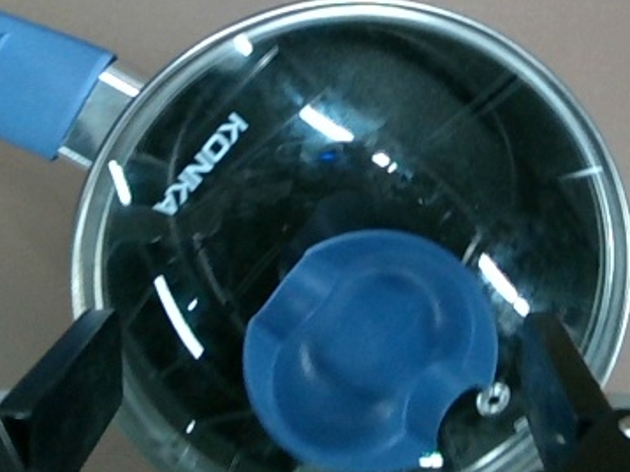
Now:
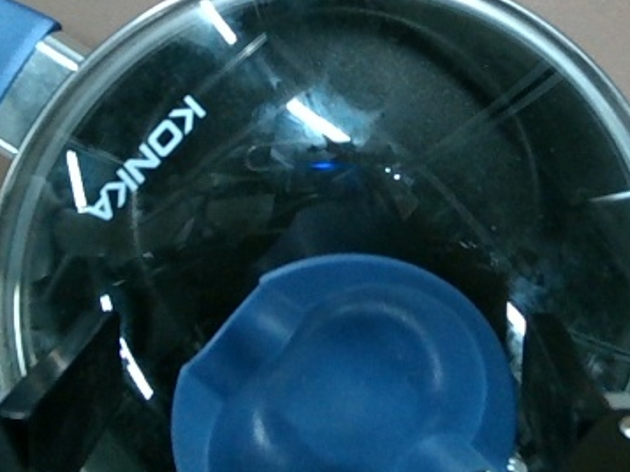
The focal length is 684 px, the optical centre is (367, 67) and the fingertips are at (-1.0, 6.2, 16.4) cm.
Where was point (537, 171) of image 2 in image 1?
[513, 156]
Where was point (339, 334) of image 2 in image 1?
[363, 290]
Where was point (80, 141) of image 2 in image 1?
[144, 153]
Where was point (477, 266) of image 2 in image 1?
[465, 236]
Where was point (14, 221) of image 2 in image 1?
[98, 219]
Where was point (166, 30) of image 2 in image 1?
[209, 61]
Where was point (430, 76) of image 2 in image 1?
[422, 83]
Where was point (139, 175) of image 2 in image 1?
[197, 178]
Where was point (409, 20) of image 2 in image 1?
[404, 41]
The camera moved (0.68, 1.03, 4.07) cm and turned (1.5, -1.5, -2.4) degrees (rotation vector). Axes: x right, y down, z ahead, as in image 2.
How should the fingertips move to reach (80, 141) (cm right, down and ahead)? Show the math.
Match in image 1: (144, 153)
Lens distortion: small
Without the rotation = (144, 153) rotated by (-1.5, 1.5, 2.4) degrees = (159, 161)
Disparity in x = 159 − 80 = 79 px
Pixels from centre = 159 − 367 = -208 px
Depth = (focal length × move right − pixels from centre × move ahead) ÷ disparity = (684 × 0.68 − (-208) × 4.07) ÷ 79 = (465.12 − (-846.56)) ÷ 79 = 1311.68 ÷ 79 = 16.6 cm
Right of the camera = (x − centre x) × depth ÷ focal length = (80 − 367) × 16.6 ÷ 684 = -7.0 cm
Down from the camera = (y − centre y) × depth ÷ focal length = (141 − 67) × 16.6 ÷ 684 = 1.8 cm
Offset = (right, down, depth) − fingertips = (-7.0, 1.8, 16.6) − (-1.0, 6.2, 16.4) = (-6.0, -4.4, 0.2) cm
Between the fingers? no
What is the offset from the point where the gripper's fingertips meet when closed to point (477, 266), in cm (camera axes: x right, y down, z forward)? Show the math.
Match in image 1: (465, 236)
Lens distortion: small
Without the rotation = (465, 236) rotated by (-1.5, 1.5, 2.4) degrees = (476, 260)
Disparity in y = 260 − 266 = -6 px, too small to triangulate
Estimated depth ≈ 16.3 cm
Right of the camera = (x − centre x) × depth ÷ focal length = (477 − 367) × 16.3 ÷ 684 = 2.6 cm
Down from the camera = (y − centre y) × depth ÷ focal length = (266 − 67) × 16.3 ÷ 684 = 4.7 cm
Offset = (right, down, depth) − fingertips = (2.6, 4.7, 16.3) − (-1.0, 6.2, 16.4) = (3.6, -1.5, -0.1) cm
Between the fingers? maybe
